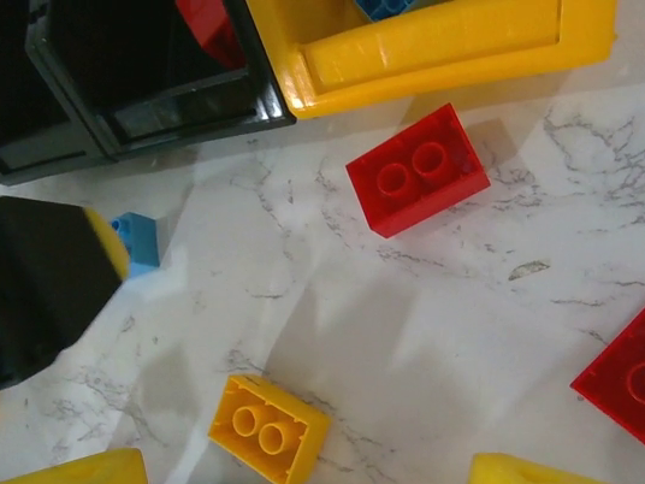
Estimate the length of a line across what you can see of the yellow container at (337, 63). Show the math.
Physical size ≈ 12.0 cm
Edges: (270, 58), (605, 58)
Apparent size = 605 - 270 = 335 px
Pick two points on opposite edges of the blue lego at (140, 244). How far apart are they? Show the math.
Physical size ≈ 3.6 cm
Edges: (129, 212), (150, 271)
Apparent size = sqrt((150 - 129)^2 + (271 - 212)^2) = 63 px
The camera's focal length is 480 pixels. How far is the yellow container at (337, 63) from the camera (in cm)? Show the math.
Distance = focal length * physical size / apparent size = 480 * 12.0 / 335 = 17.2 cm
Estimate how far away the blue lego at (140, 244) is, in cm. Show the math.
Distance = focal length * physical size / apparent size = 480 * 3.6 / 63 = 27.4 cm
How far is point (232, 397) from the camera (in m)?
0.220
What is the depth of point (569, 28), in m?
0.150
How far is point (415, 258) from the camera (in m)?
0.205
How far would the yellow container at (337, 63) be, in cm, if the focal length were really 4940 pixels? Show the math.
Distance = focal length * physical size / apparent size = 4940 * 12.0 / 335 = 177.0 cm
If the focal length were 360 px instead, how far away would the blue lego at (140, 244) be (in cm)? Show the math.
Distance = focal length * physical size / apparent size = 360 * 3.6 / 63 = 20.6 cm
